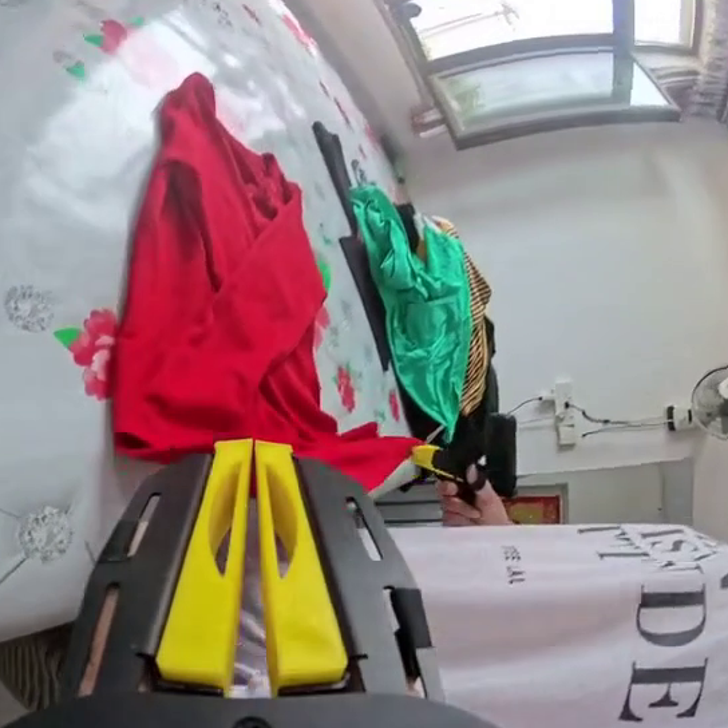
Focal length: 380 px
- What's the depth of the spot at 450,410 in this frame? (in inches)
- 37.8 in, roughly.
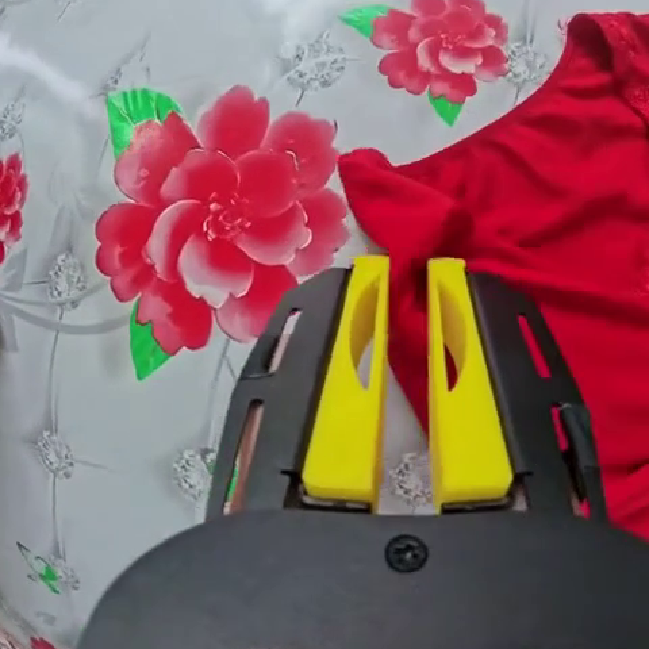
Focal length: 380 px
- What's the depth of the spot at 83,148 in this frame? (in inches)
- 6.9 in, roughly.
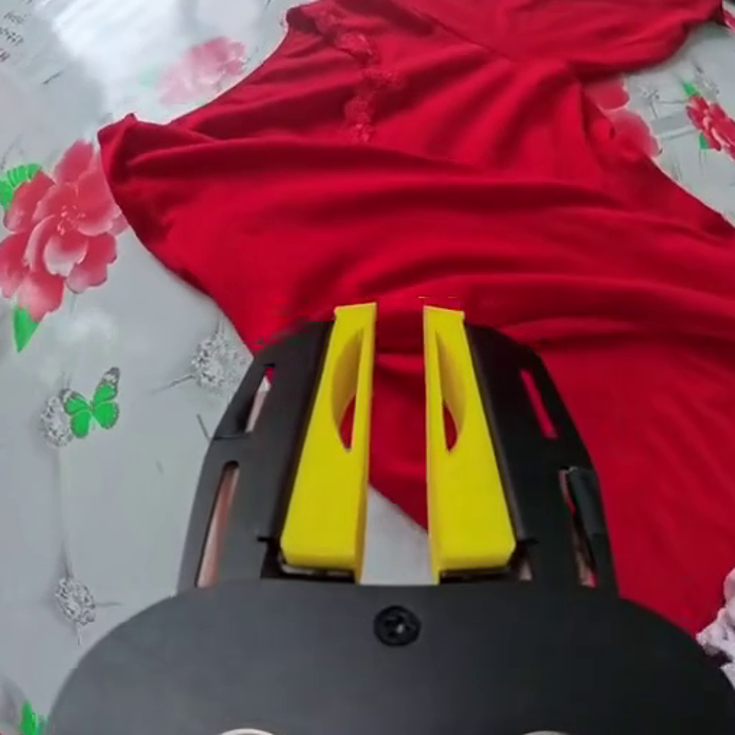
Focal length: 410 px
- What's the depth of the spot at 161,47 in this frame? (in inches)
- 9.0 in, roughly.
